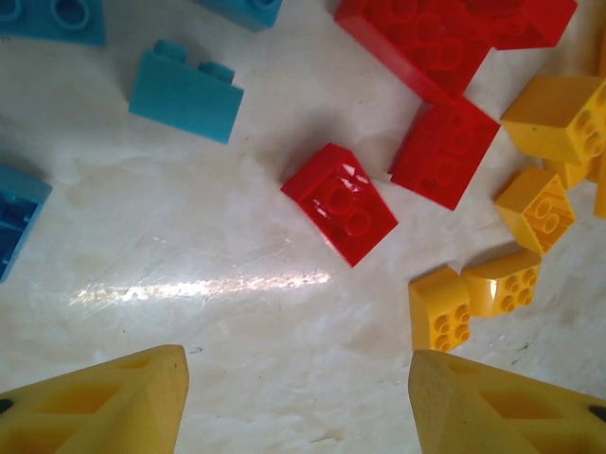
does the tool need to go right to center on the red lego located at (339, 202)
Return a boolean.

true

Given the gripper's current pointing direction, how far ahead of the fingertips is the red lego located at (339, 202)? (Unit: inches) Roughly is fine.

3

